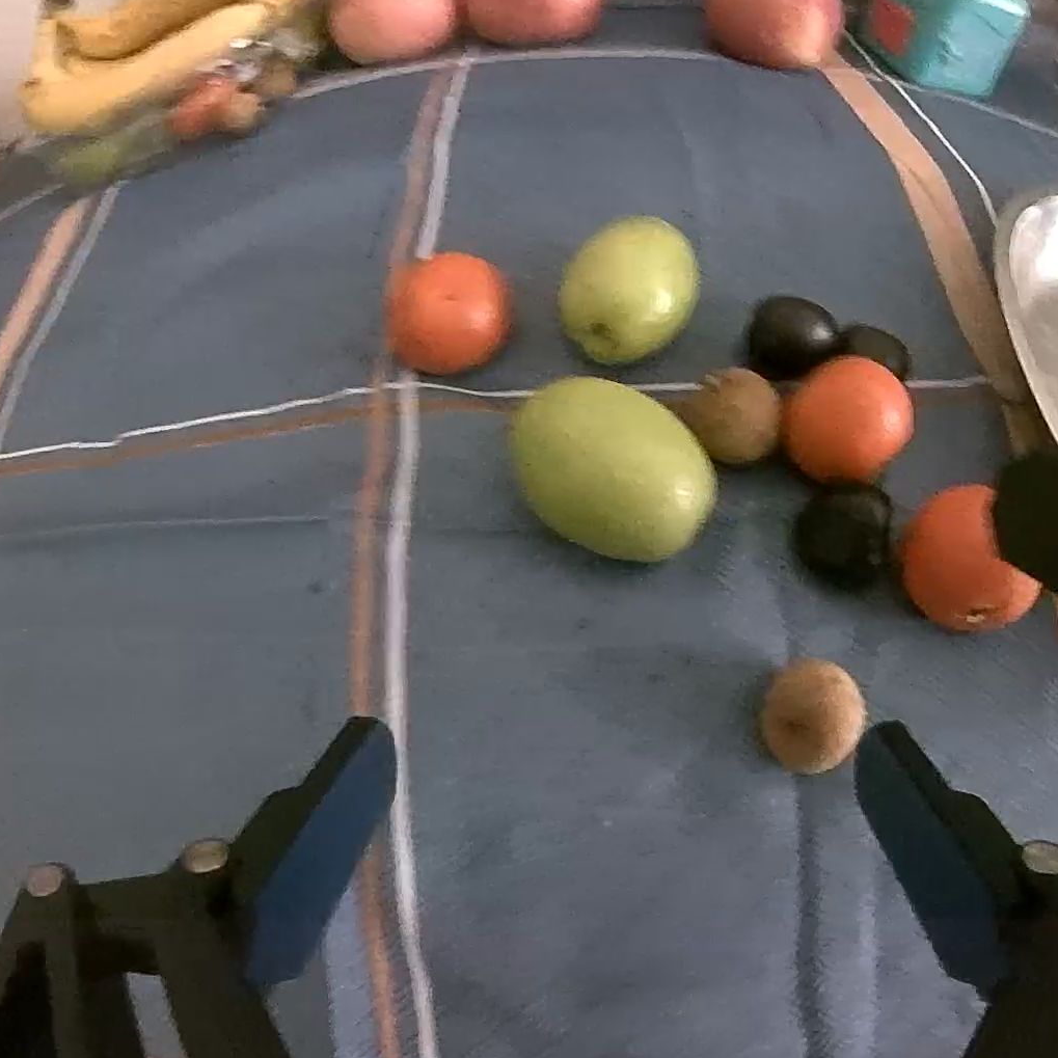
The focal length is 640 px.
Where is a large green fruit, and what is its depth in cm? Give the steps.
Pixel: (607, 467)
Edge pixels: (517, 416), (703, 522)
Apparent size = √((703 - 517)² + (522 - 416)²) = 214 px
True size ≈ 5.0 cm
Distance = focal length · true size / apparent size = 640 · 5.0 / 214 = 15.0 cm
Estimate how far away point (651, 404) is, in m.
0.150
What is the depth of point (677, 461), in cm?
14.4
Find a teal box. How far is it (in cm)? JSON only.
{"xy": [948, 46], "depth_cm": 24.9}
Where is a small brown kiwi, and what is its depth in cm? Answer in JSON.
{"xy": [815, 706], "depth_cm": 13.7}
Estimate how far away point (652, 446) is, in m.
0.144
